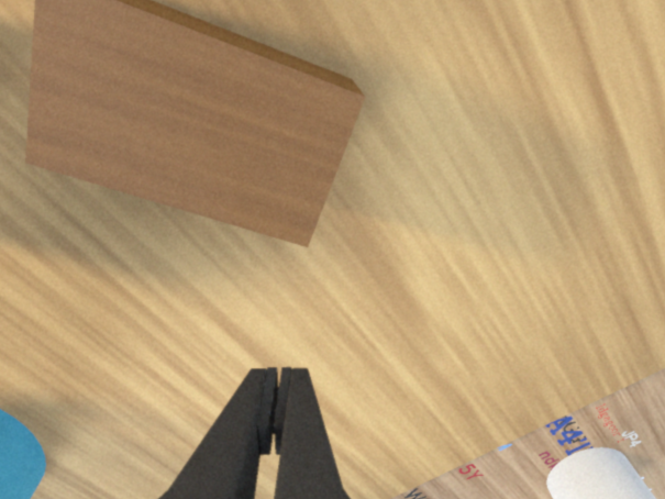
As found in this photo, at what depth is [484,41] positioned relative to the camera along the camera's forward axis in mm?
112

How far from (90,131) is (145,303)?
7.1cm

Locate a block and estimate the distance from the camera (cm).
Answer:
(183, 110), 8.7 cm

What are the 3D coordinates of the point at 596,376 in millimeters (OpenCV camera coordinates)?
(103, 50, 170)

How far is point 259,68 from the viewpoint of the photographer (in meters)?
0.084

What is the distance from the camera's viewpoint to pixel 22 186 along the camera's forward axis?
0.406 ft

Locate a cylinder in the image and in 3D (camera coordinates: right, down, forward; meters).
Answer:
[599,483], at (0.111, 0.097, 0.180)

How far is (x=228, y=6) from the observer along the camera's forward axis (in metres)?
0.105

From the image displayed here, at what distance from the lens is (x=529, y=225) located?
0.451ft

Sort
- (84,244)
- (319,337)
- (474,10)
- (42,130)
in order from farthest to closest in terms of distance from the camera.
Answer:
(319,337), (84,244), (474,10), (42,130)

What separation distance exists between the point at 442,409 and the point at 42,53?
0.168 m

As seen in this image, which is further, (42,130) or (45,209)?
(45,209)

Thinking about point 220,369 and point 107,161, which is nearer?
point 107,161

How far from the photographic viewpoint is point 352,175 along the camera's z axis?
0.127 metres

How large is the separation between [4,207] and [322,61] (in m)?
0.100

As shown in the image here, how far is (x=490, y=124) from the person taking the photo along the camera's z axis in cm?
12.2

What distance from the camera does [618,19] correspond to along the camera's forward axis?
111mm

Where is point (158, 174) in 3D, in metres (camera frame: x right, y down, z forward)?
(-0.037, -0.016, 0.092)

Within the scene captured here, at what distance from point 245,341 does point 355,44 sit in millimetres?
102
